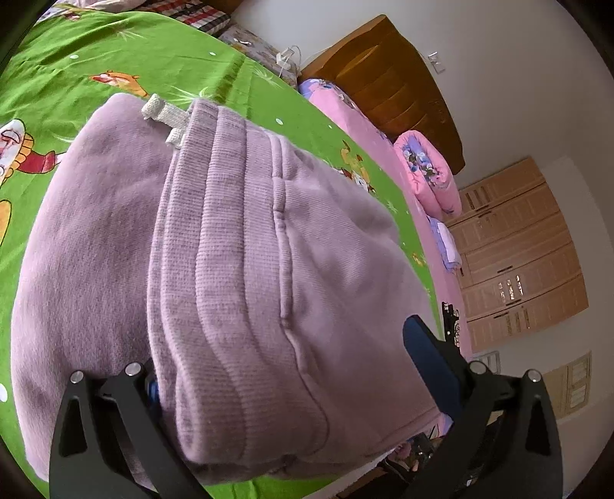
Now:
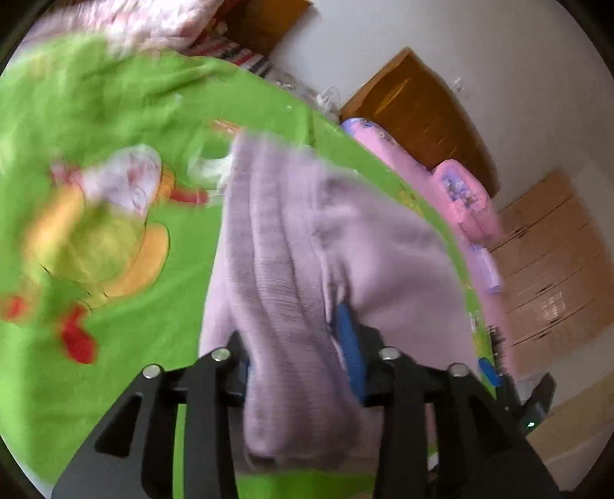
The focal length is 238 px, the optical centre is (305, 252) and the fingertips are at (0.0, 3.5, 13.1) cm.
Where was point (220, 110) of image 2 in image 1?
[114, 62]
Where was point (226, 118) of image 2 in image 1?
[118, 69]
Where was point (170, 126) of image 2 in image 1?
[46, 90]
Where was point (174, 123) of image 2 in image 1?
[53, 86]
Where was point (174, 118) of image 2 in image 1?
[56, 79]
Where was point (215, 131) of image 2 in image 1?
[95, 85]
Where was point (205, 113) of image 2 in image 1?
[94, 67]
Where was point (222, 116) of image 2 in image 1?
[114, 68]
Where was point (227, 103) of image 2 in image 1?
[128, 55]
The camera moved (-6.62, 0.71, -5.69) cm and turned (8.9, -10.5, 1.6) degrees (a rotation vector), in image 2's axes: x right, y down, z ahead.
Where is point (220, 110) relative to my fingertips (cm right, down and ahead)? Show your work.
Match in image 1: (114, 62)
Lens distortion: too large to triangulate
Estimated depth ≈ 22.9 cm
Right of the camera ≈ -9.9 cm
Down from the camera ≈ -16.6 cm
Offset = (right, down, depth) - fingertips = (-9.9, -16.6, 22.9) - (0.0, 3.5, 13.1) = (-9.9, -20.1, 9.8) cm
Between the fingers? no
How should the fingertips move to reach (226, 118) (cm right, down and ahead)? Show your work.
Match in image 1: (118, 69)
Lens distortion: too large to triangulate
Estimated depth ≈ 22.9 cm
Right of the camera ≈ -8.9 cm
Down from the camera ≈ -15.4 cm
Offset = (right, down, depth) - fingertips = (-8.9, -15.4, 22.9) - (0.0, 3.5, 13.1) = (-8.9, -18.9, 9.8) cm
Between the fingers? no
